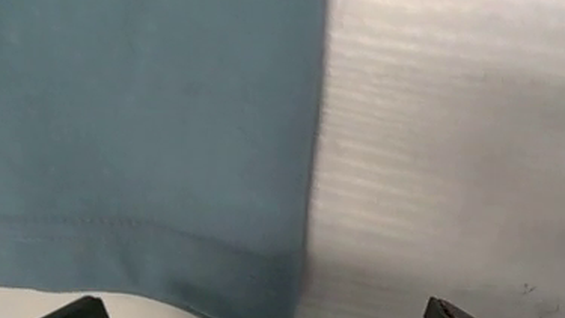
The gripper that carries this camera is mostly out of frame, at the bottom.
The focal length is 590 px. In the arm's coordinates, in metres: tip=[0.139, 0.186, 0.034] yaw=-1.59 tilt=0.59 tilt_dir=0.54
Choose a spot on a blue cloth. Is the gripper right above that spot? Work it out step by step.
Blue cloth: at (64, 70)
Where the gripper would land: (294, 277)
Error right in the image ≈ -0.070 m
Error up in the image ≈ 0.055 m
Image right, in the arm's axes = (cos(yaw), sin(yaw)) = (cos(-1.59), sin(-1.59)) = (-0.019, -1.000)
Image up, in the arm's axes = (-sin(yaw), cos(yaw)) = (1.000, -0.019)
Move = error right × image right + error up × image up = -0.070 × (-0.019, -1.000) + 0.055 × (1.000, -0.019) = (0.056, 0.069) m
Goal = tip + move = (0.139, 0.186) + (0.056, 0.069) = (0.195, 0.255) m
Length of the move = √(0.056² + 0.069²) = 0.089 m
Lined up (within 0.02 m)? 0.089 ≥ 0.02, so no
